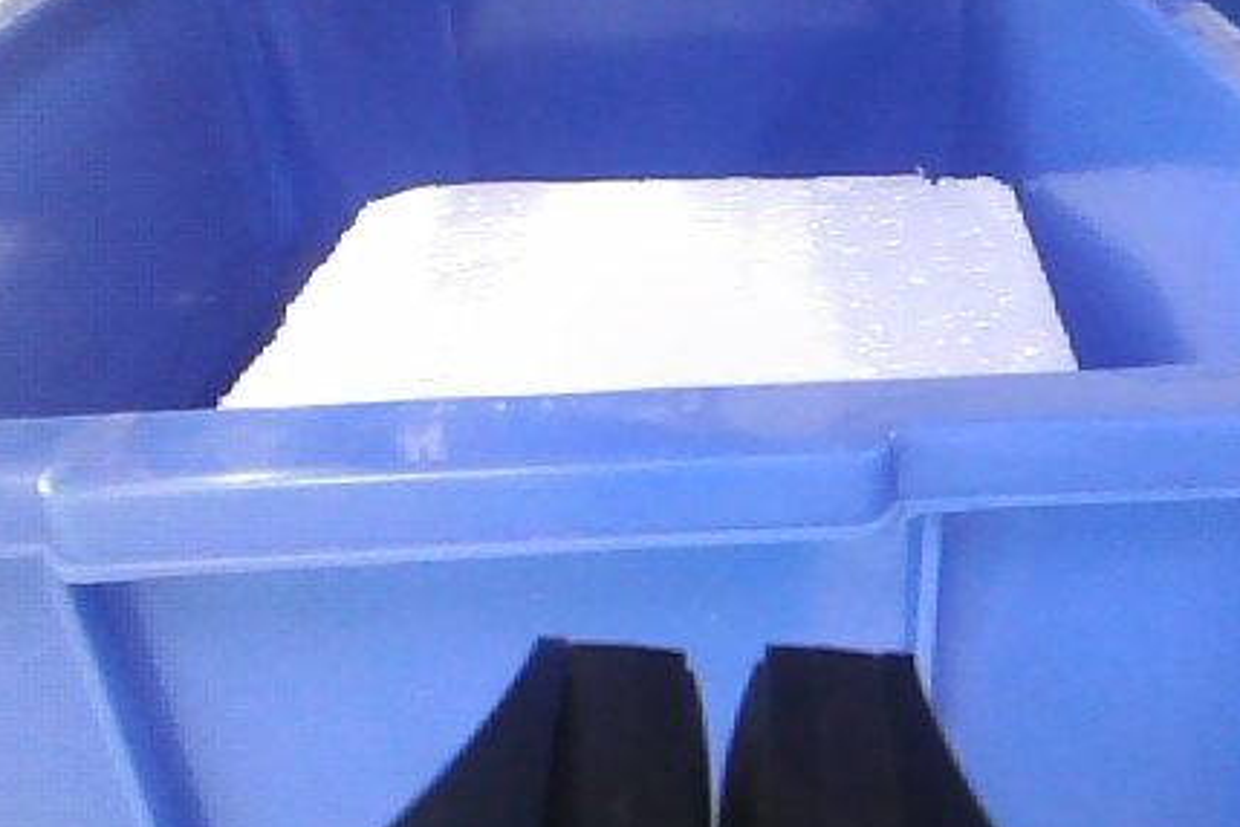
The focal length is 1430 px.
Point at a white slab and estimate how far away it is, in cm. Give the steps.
Pixel: (657, 293)
Opposite edges: (291, 298), (1042, 268)
Span in pixels = √((1042 - 291)² + (298 - 268)²) = 752 px
Actual span ≈ 25.4 cm
Distance from the camera = focal length × actual span / span in pixels = 1430 × 25.4 / 752 = 48.3 cm
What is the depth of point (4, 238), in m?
0.388
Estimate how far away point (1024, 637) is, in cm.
24.3
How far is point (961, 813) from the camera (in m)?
0.094
